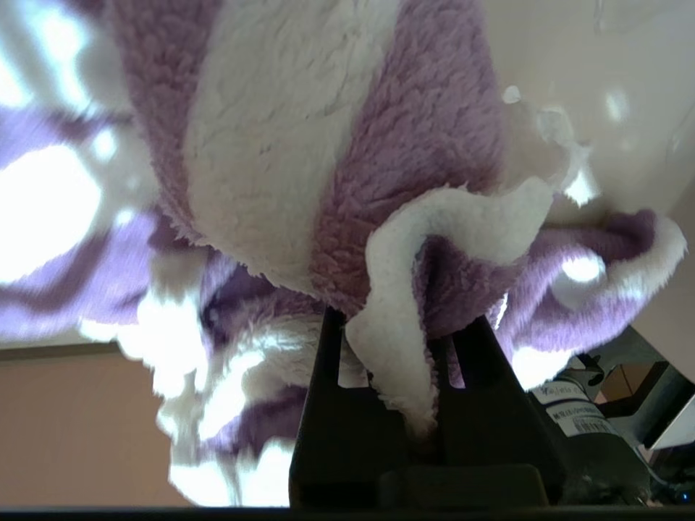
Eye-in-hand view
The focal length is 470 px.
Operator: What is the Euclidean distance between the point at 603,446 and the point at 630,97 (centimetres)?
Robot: 17.2 centimetres
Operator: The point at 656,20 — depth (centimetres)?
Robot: 13.9 centimetres
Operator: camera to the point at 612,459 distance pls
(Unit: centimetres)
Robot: 22.8 centimetres
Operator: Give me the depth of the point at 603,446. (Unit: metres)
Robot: 0.234 metres
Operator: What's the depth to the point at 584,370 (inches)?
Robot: 11.2 inches
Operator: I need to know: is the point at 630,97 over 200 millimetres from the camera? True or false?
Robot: false
